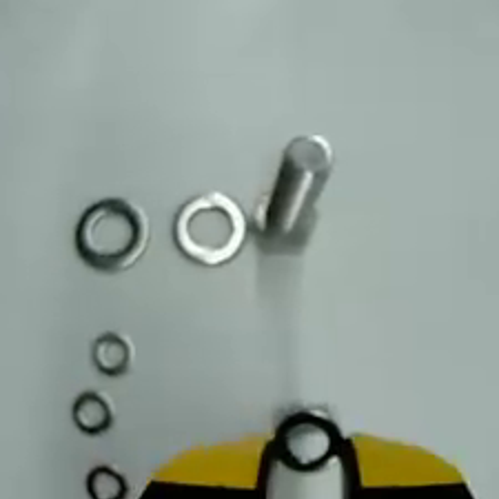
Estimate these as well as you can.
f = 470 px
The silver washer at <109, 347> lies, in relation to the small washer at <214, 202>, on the left side of it in the image.
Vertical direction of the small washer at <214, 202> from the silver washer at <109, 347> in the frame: up
